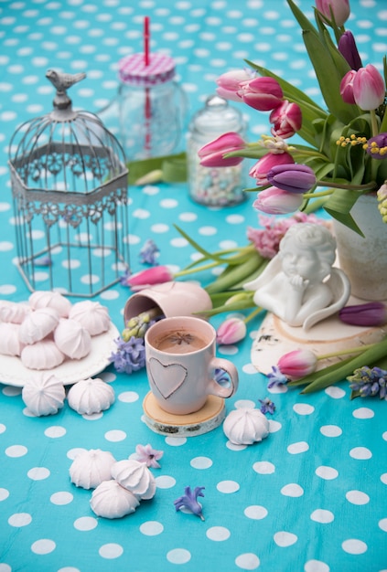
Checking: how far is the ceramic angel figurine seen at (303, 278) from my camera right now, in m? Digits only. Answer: 1.41
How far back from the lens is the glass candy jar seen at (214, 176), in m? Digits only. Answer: 1.70
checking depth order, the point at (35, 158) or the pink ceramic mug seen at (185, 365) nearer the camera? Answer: pink ceramic mug seen at (185, 365)
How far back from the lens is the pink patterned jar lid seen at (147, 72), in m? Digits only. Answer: 1.77
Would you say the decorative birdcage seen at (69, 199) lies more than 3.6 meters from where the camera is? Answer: no
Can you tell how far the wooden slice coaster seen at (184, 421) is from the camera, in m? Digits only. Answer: 1.33
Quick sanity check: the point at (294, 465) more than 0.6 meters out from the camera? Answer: yes
